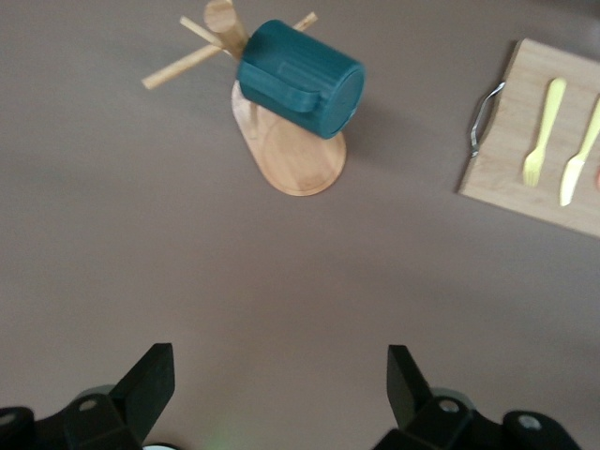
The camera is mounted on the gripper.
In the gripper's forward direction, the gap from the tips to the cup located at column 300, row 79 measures 16.4 centimeters.
